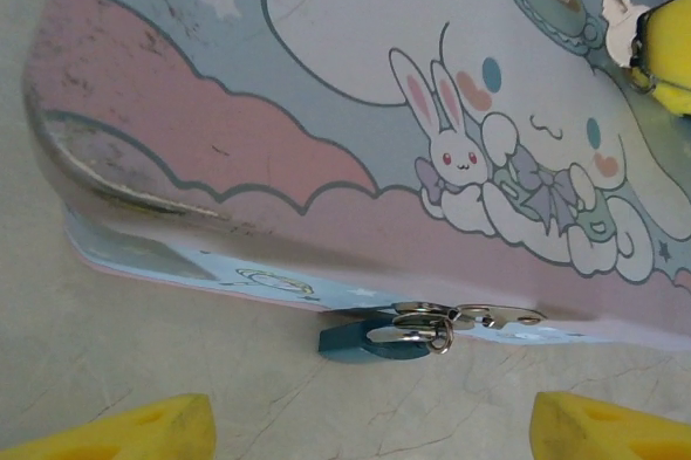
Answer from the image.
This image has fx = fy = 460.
If the robot finishes with the metal shackle seen at x=422, y=330 and moves on to the key seen at x=621, y=26, is its sideways motion in the image to the left or right?
Right.
Cropping away the lower part of the picture bit by bit, which of the metal shackle seen at x=422, y=330 or the lid seen at x=351, y=137 is the last to remain?
The lid.
Which direction, right or left as seen by the camera, moves the metal shackle seen at x=422, y=330 horizontally farther from the key seen at x=621, y=26?
Left.
If a flash went off at the camera, which object would its light reach last, the metal shackle seen at x=422, y=330 or the lid seen at x=351, y=137?
The metal shackle.
If detections are sorted by top-left-origin y in descending order, which comes first, the metal shackle seen at x=422, y=330 or the lid seen at x=351, y=137?
The metal shackle.
